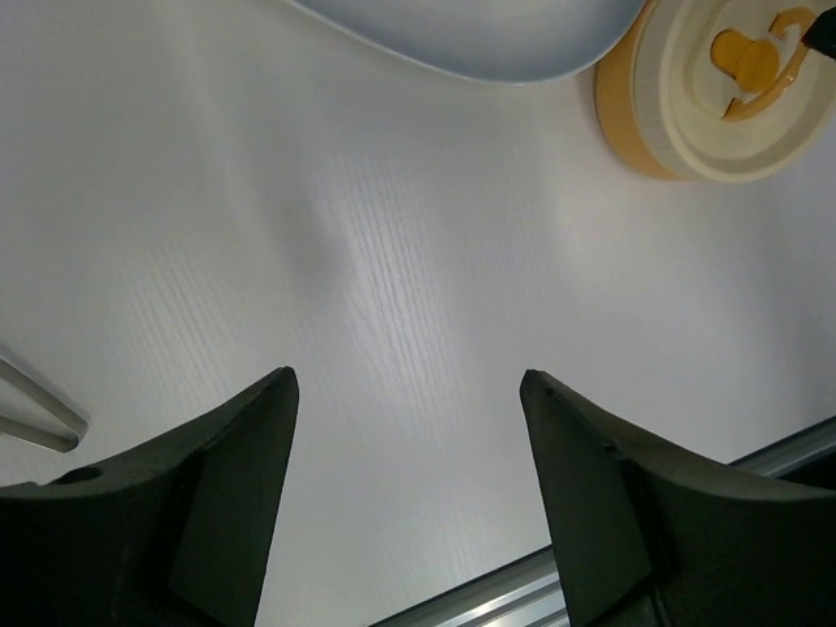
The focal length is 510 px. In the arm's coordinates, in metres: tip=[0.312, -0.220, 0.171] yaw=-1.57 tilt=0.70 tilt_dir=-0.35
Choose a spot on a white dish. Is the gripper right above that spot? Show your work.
White dish: pixel (480, 39)
Where the gripper would land: (339, 295)
Offset right in the picture ≈ 0.077 m
Offset up in the picture ≈ 0.141 m
Picture right, in the arm's axes = (cos(yaw), sin(yaw)) = (cos(-1.57), sin(-1.57)) = (0.001, -1.000)
Picture up, in the arm's axes = (-sin(yaw), cos(yaw)) = (1.000, 0.001)
Move = offset right × picture right + offset up × picture up = 0.077 × (0.001, -1.000) + 0.141 × (1.000, 0.001) = (0.141, -0.077) m
Target = tip + move = (0.312, -0.220) + (0.141, -0.077) = (0.453, -0.297) m
Distance to move = √(0.141² + (-0.077)²) = 0.161 m
Lined up (within 0.02 m)? 0.161 ≥ 0.02, so no
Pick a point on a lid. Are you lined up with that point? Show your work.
Lid: pixel (733, 97)
Where the gripper would land: (339, 295)
Offset right in the picture ≈ 0.200 m
Offset up in the picture ≈ 0.110 m
Picture right, in the arm's axes = (cos(yaw), sin(yaw)) = (cos(-1.57), sin(-1.57)) = (0.001, -1.000)
Picture up, in the arm's axes = (-sin(yaw), cos(yaw)) = (1.000, 0.001)
Move = offset right × picture right + offset up × picture up = 0.200 × (0.001, -1.000) + 0.110 × (1.000, 0.001) = (0.110, -0.200) m
Target = tip + move = (0.312, -0.220) + (0.110, -0.200) = (0.422, -0.420) m
Distance to move = √(0.110² + (-0.200)²) = 0.228 m
Lined up (within 0.02 m)? 0.228 ≥ 0.02, so no
